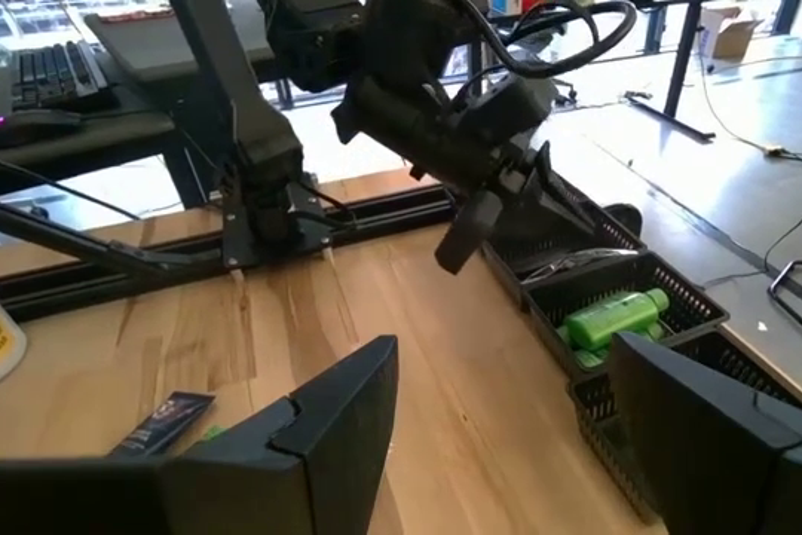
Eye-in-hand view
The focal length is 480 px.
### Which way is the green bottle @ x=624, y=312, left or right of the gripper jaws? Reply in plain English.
Right, I think.

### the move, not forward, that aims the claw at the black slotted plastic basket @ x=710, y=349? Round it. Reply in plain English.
20 cm right and 16 cm down to line up with the black slotted plastic basket @ x=710, y=349.

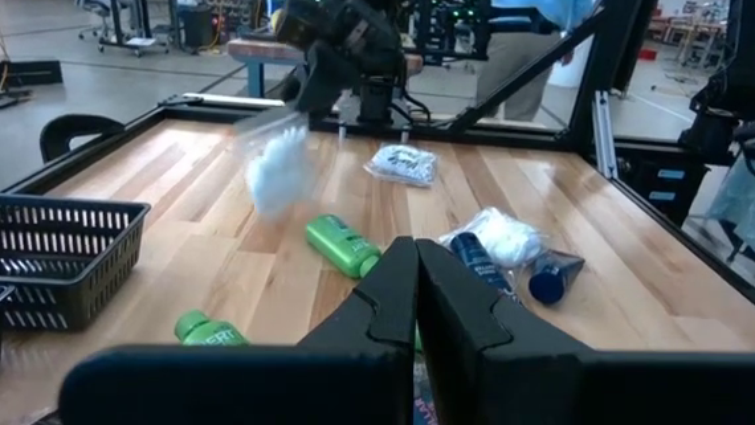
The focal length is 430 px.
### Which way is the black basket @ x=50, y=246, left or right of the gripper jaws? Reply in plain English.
Left, I think.

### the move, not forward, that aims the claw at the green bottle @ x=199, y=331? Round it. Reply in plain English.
13 cm left and 13 cm down to line up with the green bottle @ x=199, y=331.

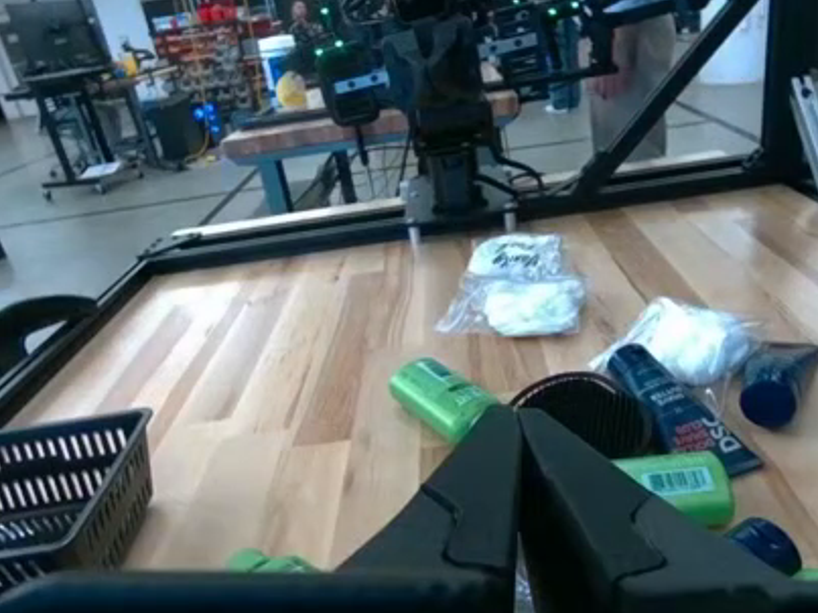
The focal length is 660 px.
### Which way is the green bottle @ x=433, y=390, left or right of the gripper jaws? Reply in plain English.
Left, I think.

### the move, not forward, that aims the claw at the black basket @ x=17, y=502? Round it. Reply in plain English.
27 cm left and 17 cm down to line up with the black basket @ x=17, y=502.

